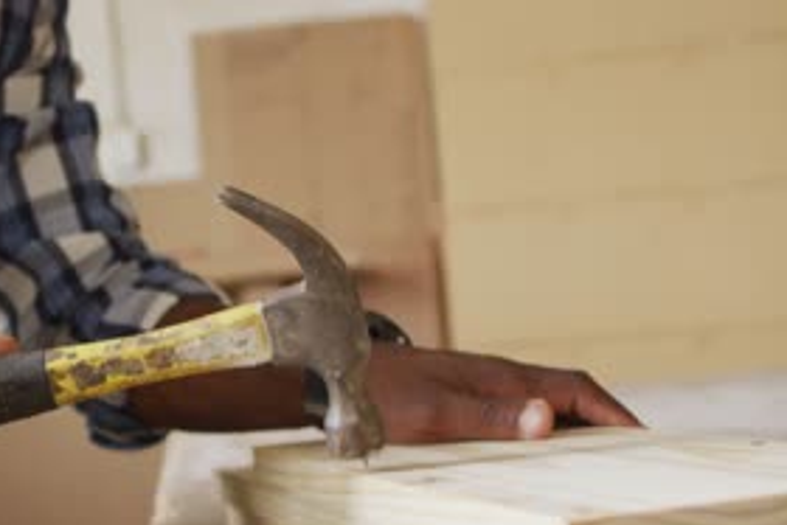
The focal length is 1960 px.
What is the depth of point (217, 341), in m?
0.975
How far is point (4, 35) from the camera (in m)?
1.313
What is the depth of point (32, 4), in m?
1.330
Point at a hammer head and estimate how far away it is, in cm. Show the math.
Position in the image: (321, 327)
Edge pixels: (268, 203), (366, 453)
Span in pixels = √((366 - 268)² + (453 - 203)²) = 269 px
Actual span ≈ 13.5 cm
Distance = focal length · actual span / span in pixels = 1960 · 13.5 / 269 = 98.4 cm
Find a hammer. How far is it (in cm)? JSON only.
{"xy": [212, 346], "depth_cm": 97.6}
